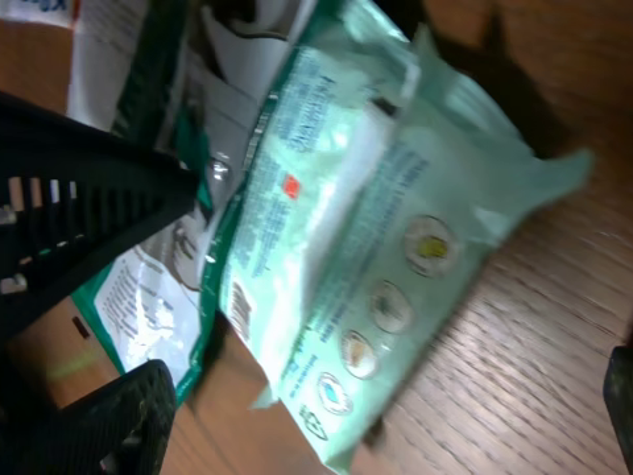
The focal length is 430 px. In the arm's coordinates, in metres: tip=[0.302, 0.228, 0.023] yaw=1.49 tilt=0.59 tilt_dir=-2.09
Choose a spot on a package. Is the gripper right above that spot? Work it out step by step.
Package: pixel (344, 284)
Going straight down, the gripper lands at: (406, 368)
Offset right in the image ≈ -0.015 m
Offset up in the image ≈ 0.021 m
Image right, in the arm's axes = (cos(yaw), sin(yaw)) = (cos(1.49), sin(1.49)) = (0.081, 0.997)
Image up, in the arm's axes = (-sin(yaw), cos(yaw)) = (-0.997, 0.081)
Move = offset right × image right + offset up × image up = -0.015 × (0.081, 0.997) + 0.021 × (-0.997, 0.081) = (-0.022, -0.013) m
Target = tip + move = (0.302, 0.228) + (-0.022, -0.013) = (0.280, 0.215) m
Distance to move = √((-0.022)² + (-0.013)²) = 0.026 m
Lined up (within 0.02 m)? 0.026 ≥ 0.02, so no
